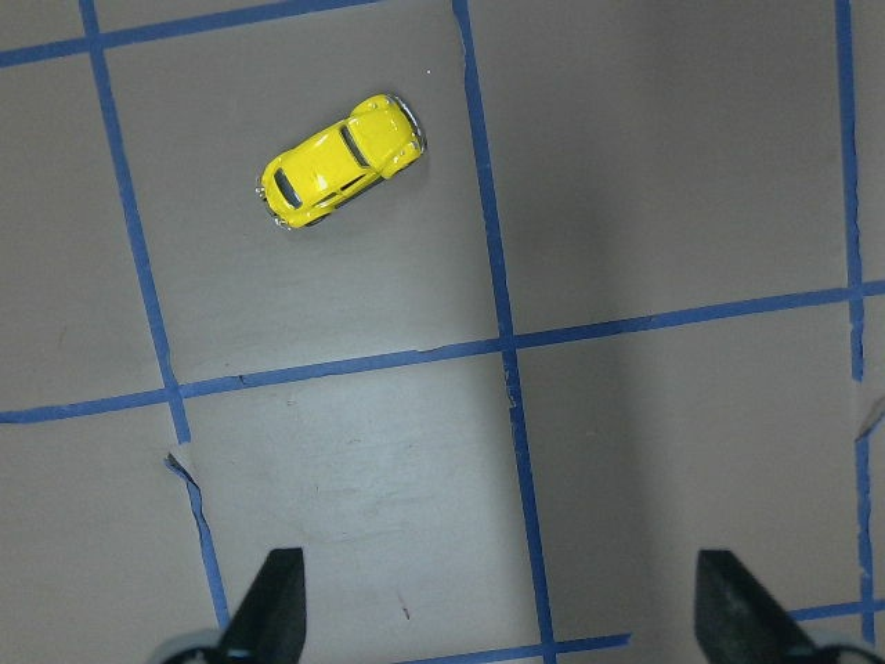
### What's the spacing between the jaw tips and the car?
[a] 21.6 in [b] 11.7 in [c] 6.3 in [d] 40.0 in
[b] 11.7 in

